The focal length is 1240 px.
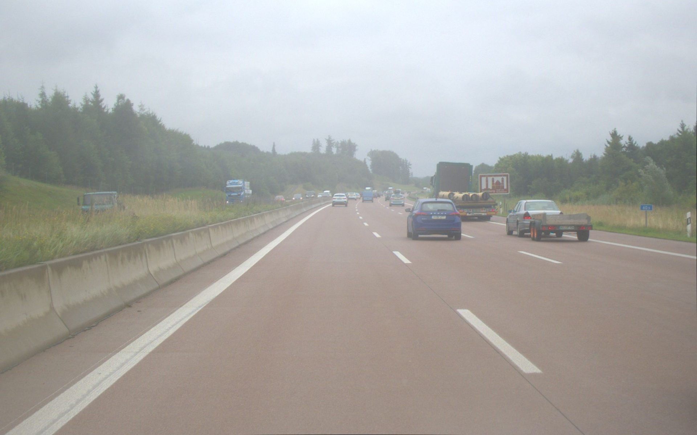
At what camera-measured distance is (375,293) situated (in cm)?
1979

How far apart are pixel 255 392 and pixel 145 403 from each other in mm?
963

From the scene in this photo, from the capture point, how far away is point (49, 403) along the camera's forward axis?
30.8 ft

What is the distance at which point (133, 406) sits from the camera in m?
9.22

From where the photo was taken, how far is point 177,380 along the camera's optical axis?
409 inches

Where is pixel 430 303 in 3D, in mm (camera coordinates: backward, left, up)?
(-18026, -1227, -1302)

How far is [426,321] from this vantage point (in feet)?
50.5

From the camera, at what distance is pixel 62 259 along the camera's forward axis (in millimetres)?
14178

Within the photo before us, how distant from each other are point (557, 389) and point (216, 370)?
3060 millimetres

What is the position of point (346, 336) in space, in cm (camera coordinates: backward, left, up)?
(-1374, -1, -136)

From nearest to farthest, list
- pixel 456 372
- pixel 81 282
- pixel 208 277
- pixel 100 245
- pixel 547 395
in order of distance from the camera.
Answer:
pixel 547 395 → pixel 456 372 → pixel 81 282 → pixel 100 245 → pixel 208 277

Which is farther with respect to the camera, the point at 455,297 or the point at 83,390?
the point at 455,297

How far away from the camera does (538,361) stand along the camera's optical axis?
11633 millimetres

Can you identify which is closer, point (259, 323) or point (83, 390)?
point (83, 390)

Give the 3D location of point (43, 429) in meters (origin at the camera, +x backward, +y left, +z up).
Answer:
(-8.25, 2.01, -1.43)

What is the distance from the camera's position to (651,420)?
28.3 ft

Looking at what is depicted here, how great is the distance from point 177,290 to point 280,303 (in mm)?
3027

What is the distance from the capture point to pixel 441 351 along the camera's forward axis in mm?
12511

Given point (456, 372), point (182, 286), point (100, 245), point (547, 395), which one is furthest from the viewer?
point (182, 286)

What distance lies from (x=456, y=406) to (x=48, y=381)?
352 cm

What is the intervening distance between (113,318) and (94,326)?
3.91 feet

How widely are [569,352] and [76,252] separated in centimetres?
612

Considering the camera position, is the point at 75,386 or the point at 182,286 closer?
the point at 75,386
